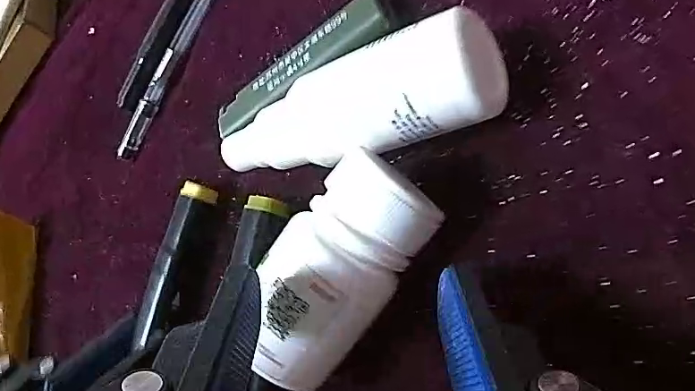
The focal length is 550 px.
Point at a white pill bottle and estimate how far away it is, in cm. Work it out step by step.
Pixel: (339, 271)
Edges: (279, 236), (380, 312)
Apparent size = sqrt((380 - 279)**2 + (312 - 236)**2) = 126 px
True size ~ 3.2 cm
Distance from the camera = focal length * true size / apparent size = 550 * 3.2 / 126 = 14.0 cm
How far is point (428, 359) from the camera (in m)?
0.13
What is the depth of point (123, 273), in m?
0.24
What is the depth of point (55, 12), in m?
0.50
